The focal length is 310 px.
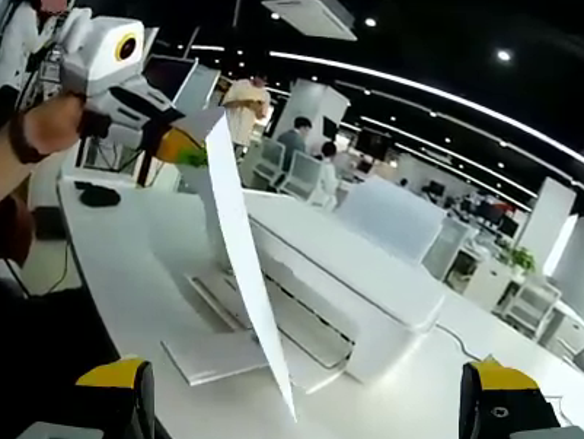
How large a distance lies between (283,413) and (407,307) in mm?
197

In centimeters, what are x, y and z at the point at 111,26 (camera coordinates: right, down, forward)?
(-15.6, -16.4, 19.0)

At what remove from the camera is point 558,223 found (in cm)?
371.8

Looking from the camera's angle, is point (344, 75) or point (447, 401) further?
point (344, 75)

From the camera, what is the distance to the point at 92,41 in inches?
7.45

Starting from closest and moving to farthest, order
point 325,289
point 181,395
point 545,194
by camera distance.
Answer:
point 181,395, point 325,289, point 545,194

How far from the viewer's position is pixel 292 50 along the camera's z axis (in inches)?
176.74

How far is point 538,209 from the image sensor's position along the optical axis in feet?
13.149

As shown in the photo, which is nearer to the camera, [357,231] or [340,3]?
[357,231]

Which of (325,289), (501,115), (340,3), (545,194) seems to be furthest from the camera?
(545,194)

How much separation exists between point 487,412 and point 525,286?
11.026 ft

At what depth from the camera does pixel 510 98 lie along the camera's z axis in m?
2.942

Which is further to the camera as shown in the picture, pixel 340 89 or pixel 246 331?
pixel 340 89

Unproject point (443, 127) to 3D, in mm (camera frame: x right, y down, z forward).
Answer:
(2454, -1524, 4432)

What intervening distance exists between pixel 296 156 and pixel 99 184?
2.851m

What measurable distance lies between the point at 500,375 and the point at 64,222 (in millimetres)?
654

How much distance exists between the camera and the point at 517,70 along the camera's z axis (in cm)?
235.1

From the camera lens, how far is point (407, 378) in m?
0.448

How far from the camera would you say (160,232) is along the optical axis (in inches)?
24.21

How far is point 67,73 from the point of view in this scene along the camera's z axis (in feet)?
0.660

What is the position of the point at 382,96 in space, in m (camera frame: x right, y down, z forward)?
(1.492, -2.069, 4.716)

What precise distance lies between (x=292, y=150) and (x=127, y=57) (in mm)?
3391

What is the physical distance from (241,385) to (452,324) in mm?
693
